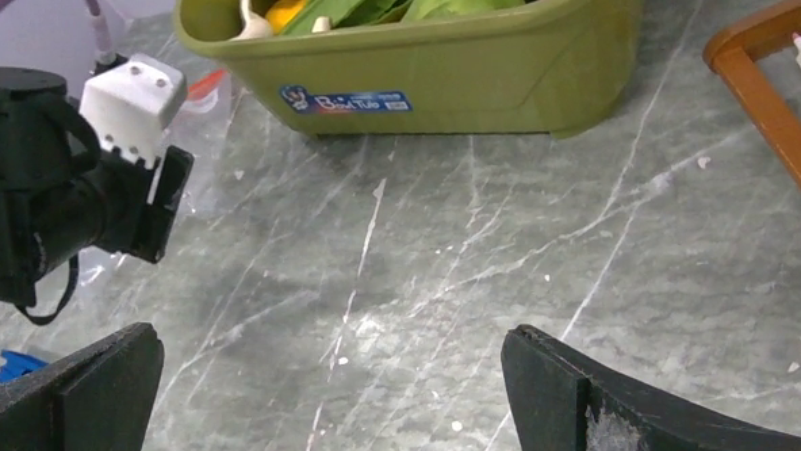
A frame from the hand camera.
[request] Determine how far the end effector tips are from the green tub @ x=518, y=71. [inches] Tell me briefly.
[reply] roughly 12.6 inches
